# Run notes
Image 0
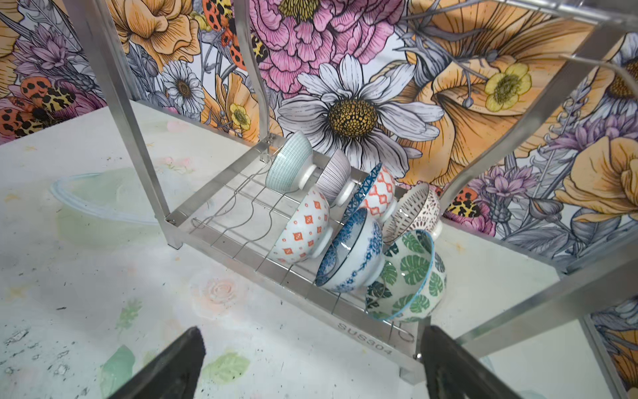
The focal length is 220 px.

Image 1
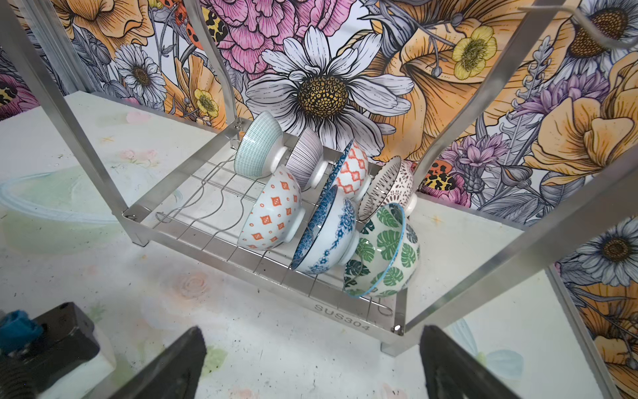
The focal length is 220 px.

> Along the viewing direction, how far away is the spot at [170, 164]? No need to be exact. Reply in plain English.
About 45 cm.
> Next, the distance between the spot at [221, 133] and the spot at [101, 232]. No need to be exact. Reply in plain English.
Looks like 24 cm.
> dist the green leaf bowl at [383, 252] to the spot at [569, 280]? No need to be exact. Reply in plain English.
Approximately 46 cm.
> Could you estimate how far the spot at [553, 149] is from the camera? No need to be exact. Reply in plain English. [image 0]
It's about 38 cm away.
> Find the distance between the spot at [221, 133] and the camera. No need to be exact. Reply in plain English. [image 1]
I'd estimate 42 cm.
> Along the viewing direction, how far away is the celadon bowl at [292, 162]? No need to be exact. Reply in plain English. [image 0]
That's 36 cm.
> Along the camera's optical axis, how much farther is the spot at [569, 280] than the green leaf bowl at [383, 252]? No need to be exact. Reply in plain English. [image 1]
About 14 cm.
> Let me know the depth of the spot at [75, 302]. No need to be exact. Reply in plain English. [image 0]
Roughly 29 cm from the viewpoint.
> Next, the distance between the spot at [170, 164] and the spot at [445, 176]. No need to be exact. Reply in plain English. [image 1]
Around 58 cm, point to point.
